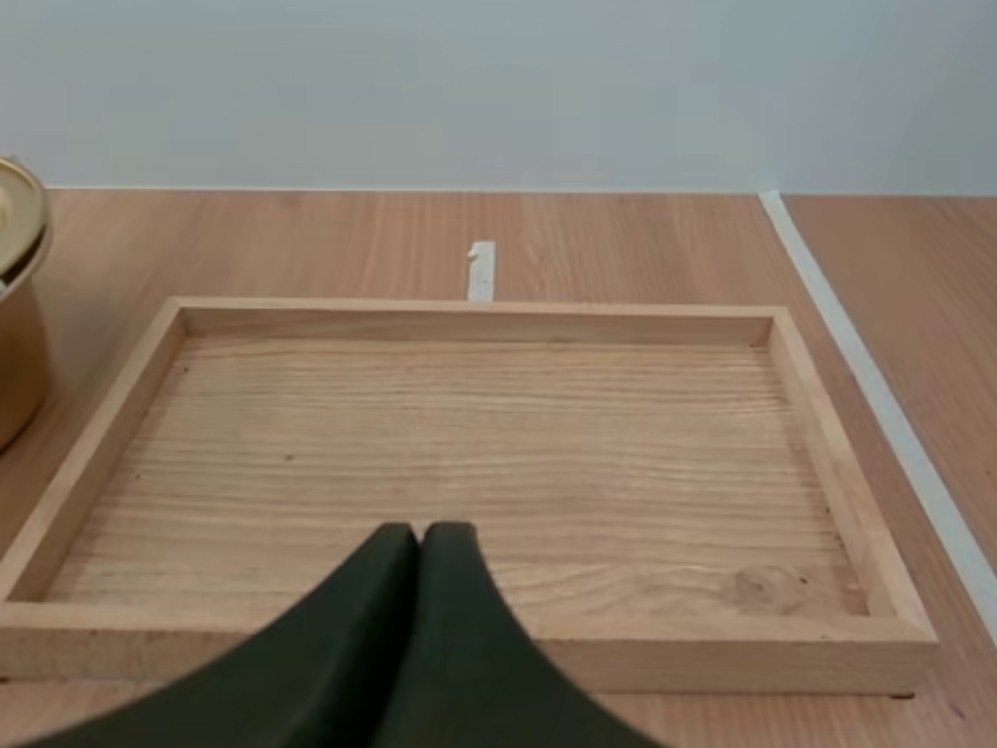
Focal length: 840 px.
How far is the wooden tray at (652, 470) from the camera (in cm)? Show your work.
Real span: about 25.7 cm
Edge pixels: (48, 489), (873, 503)
Span in pixels = sqrt((873 - 48)^2 + (503 - 489)^2) = 825 px
Distance from the camera = focal length * real span / span in pixels = 840 * 25.7 / 825 = 26.2 cm
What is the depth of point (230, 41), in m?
0.428
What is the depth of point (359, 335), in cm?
34.7
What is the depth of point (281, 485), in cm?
28.2
